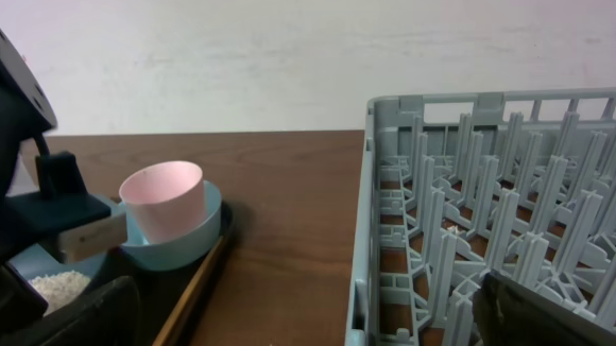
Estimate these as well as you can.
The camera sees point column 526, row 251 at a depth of 8.7 inches.
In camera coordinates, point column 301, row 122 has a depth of 24.8 inches.
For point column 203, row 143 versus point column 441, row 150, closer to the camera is point column 441, row 150.
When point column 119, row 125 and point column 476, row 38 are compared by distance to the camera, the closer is point column 476, row 38.
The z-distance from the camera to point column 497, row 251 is 11.0 inches.
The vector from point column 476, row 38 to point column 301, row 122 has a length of 12.0 inches.
